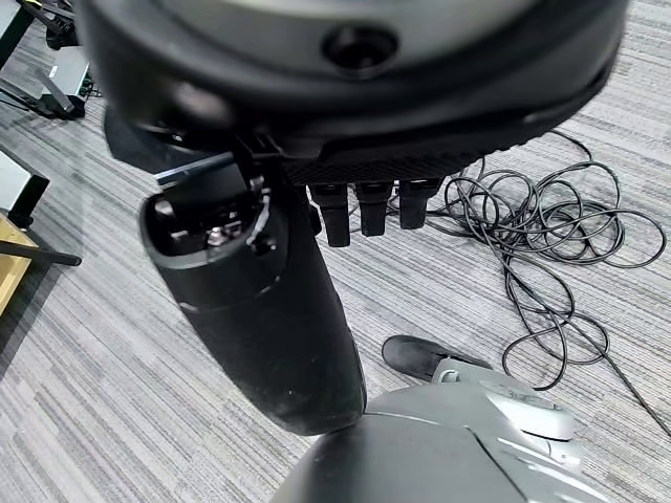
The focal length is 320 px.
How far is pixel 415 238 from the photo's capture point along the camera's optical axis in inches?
24.86

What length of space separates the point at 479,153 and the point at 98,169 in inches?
45.07

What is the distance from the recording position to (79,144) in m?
0.972

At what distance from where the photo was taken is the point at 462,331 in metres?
0.578

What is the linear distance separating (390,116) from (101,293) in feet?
3.278

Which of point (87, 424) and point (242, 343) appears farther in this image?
point (87, 424)

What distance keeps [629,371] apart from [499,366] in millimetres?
195

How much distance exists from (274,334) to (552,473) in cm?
16.3

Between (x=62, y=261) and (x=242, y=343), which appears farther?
(x=62, y=261)

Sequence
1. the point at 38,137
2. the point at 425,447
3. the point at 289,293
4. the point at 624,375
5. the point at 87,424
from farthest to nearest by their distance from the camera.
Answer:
the point at 38,137 → the point at 87,424 → the point at 624,375 → the point at 425,447 → the point at 289,293

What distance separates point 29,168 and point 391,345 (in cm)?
125.8

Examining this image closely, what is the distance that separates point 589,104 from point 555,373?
501 millimetres

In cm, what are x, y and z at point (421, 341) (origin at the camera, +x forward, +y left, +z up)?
(58.6, -16.2, -14.7)

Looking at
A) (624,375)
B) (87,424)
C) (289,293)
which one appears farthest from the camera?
(87,424)

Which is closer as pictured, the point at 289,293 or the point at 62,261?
the point at 289,293

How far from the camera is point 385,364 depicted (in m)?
0.602

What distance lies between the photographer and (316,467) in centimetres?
12.9

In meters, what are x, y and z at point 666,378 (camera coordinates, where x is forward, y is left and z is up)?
(0.496, -0.529, -0.187)

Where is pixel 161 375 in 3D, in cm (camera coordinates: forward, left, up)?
(72.7, 39.4, -26.1)

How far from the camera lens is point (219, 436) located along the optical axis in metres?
0.661

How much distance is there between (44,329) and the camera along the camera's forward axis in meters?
0.864

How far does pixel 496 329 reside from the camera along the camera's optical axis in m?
0.565

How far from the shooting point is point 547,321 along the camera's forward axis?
21.55 inches
